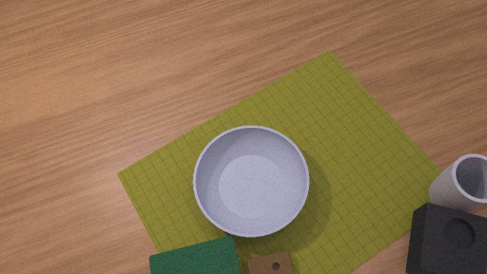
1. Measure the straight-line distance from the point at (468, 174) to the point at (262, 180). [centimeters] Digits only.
26
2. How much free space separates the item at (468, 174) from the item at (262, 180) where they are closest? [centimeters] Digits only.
16
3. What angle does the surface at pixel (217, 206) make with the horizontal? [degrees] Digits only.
39
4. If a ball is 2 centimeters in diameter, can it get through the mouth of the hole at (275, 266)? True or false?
False.
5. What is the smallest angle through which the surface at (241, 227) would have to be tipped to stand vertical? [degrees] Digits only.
44
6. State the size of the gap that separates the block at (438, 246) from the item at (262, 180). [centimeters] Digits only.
14
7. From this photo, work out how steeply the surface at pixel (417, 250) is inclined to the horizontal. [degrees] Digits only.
90
